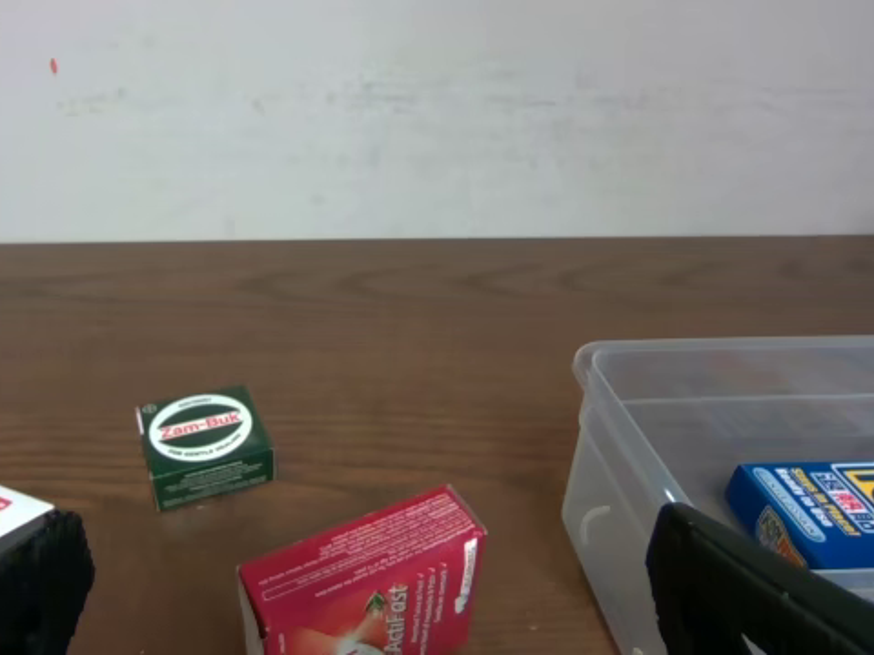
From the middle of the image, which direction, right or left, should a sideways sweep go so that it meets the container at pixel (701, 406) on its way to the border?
Right.

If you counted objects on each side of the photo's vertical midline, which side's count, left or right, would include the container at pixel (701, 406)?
Right.

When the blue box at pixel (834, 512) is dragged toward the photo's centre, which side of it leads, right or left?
Left.

